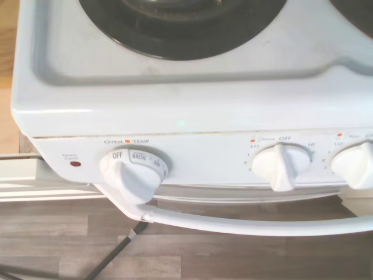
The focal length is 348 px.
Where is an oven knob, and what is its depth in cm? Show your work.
Pixel: (131, 172)
Edges: (107, 154), (156, 188)
Size in pixels = sqrt((156 - 107)^2 + (188 - 154)^2) = 60 px
Actual size ≈ 5.2 cm
Distance = focal length * actual size / size in pixels = 348 * 5.2 / 60 = 30.2 cm
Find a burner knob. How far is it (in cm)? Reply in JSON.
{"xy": [282, 165], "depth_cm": 28.5}
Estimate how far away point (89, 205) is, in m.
1.205
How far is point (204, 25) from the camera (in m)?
0.269
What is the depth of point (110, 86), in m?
0.255
